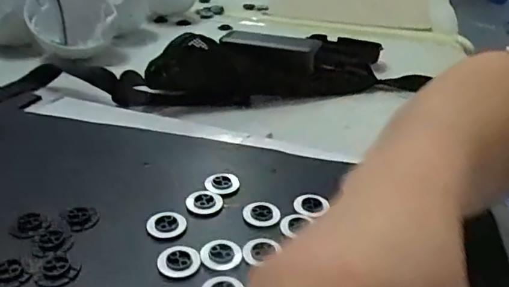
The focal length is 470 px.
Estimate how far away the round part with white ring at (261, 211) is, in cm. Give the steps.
Endpoints: (242, 214), (280, 214)
Actual span ≈ 2.9 cm
Apparent span = 280 − 242 = 38 px
Depth = focal length × actual span / apparent span = 470 × 2.9 / 38 = 35.9 cm
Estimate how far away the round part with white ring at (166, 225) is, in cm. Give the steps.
Endpoints: (145, 225), (187, 225)
Actual span ≈ 3.0 cm
Apparent span = 187 − 145 = 42 px
Depth = focal length × actual span / apparent span = 470 × 3.0 / 42 = 33.6 cm
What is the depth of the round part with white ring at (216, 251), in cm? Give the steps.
Endpoints: (199, 254), (242, 254)
Actual span ≈ 2.9 cm
Apparent span = 242 − 199 = 43 px
Depth = focal length × actual span / apparent span = 470 × 2.9 / 43 = 31.7 cm
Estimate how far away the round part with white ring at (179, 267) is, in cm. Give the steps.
Endpoints: (156, 262), (200, 262)
Actual span ≈ 3.0 cm
Apparent span = 200 − 156 = 44 px
Depth = focal length × actual span / apparent span = 470 × 3.0 / 44 = 32.0 cm
